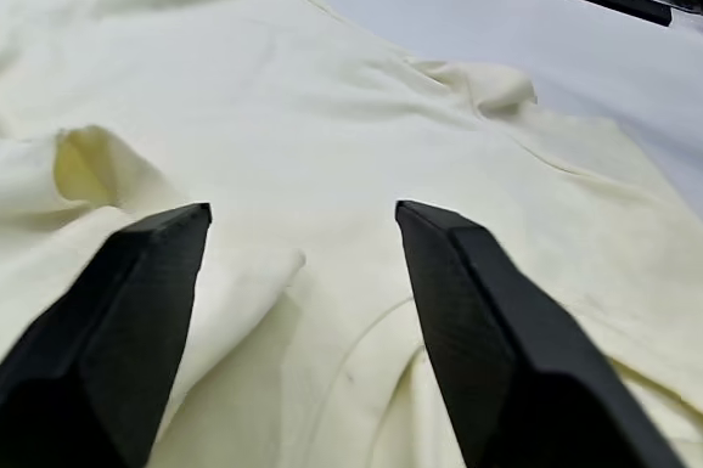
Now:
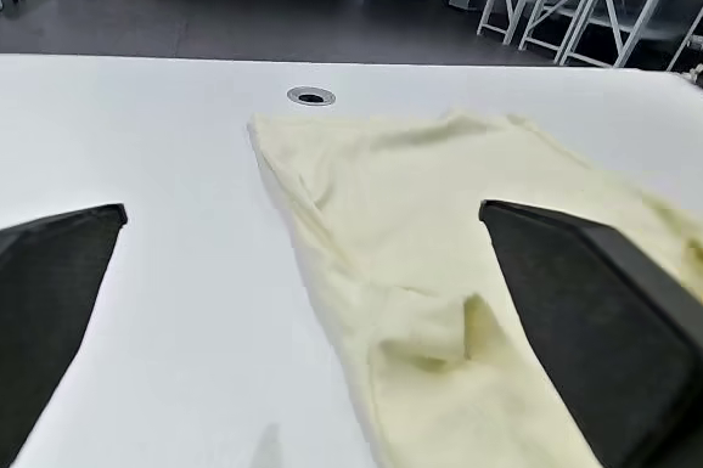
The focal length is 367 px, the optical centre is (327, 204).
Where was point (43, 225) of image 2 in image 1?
on the gripper
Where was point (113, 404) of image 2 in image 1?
out of view
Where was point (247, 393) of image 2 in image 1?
out of view
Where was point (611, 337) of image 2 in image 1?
on the gripper
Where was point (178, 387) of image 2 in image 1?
out of view
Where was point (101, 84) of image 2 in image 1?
out of view
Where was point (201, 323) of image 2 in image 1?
out of view
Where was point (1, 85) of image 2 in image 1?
out of view
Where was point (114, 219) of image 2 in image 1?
on the gripper
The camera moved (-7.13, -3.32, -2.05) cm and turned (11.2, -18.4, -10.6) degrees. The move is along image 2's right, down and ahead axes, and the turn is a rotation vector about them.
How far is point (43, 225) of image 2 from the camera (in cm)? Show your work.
In image 1: it moves with the camera, so can't triangulate
Depth ~ 7.3 cm
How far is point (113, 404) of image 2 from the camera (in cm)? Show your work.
In image 1: out of view, so can't triangulate
Depth ~ 17.5 cm
